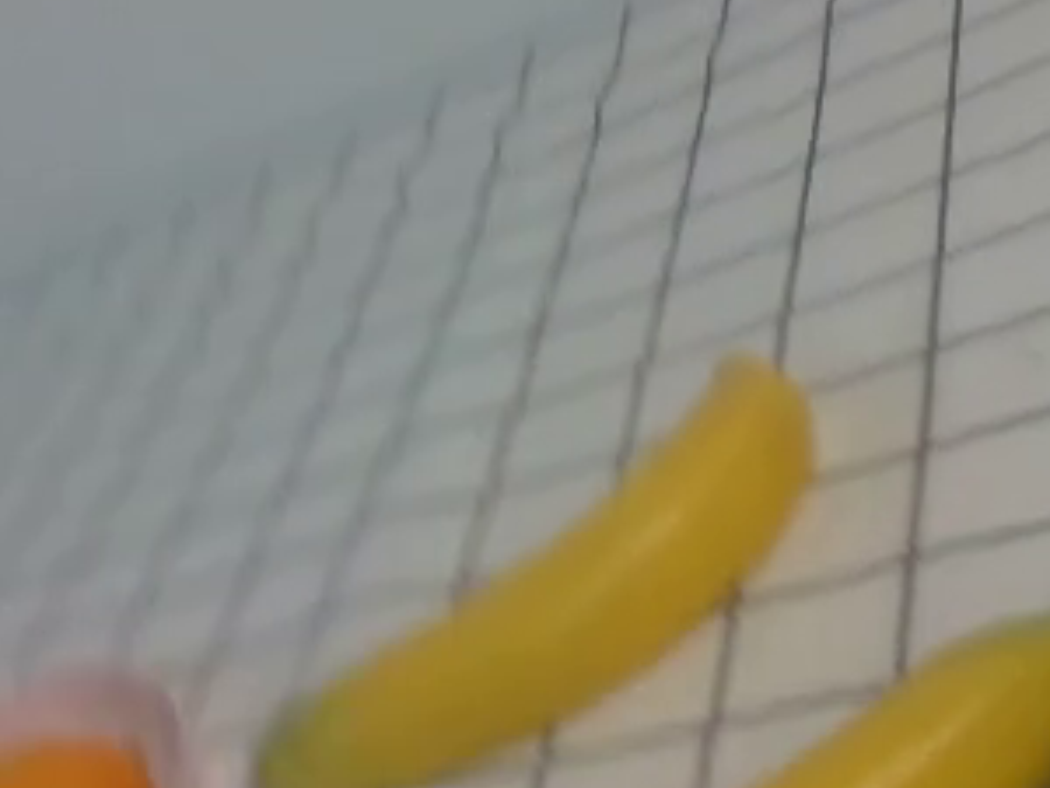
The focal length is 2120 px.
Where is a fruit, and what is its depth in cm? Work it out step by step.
Position in the image: (617, 590)
Edges: (512, 567), (608, 688)
Size in the image = √((608 - 512)² + (688 - 567)²) = 154 px
Real size ≈ 3.8 cm
Distance from the camera = focal length × real size / size in the image = 2120 × 3.8 / 154 = 52.3 cm
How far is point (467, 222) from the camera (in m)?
0.797
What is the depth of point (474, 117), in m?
0.864
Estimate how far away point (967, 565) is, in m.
0.499
